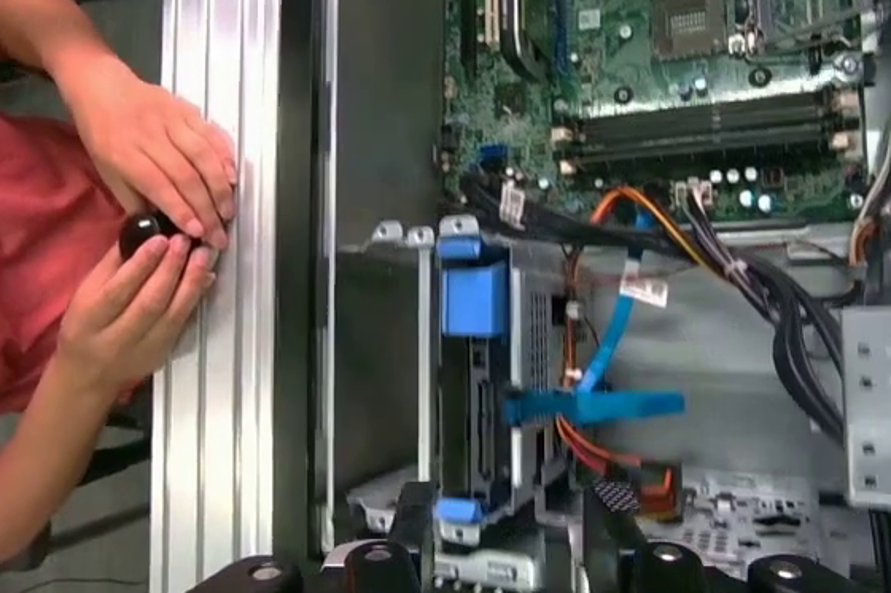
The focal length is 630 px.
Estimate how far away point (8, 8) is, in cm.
61.0
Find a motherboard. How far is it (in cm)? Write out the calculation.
Location: (653, 32)
Edge pixels: (447, 41), (861, 53)
Size in the image = √((861 − 447)² + (53 − 41)²) = 414 px
Physical size ≈ 24.7 cm
Depth = focal length × physical size / size in the image = 630 × 24.7 / 414 = 37.6 cm
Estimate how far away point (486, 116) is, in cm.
41.6
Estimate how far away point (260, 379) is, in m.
0.504
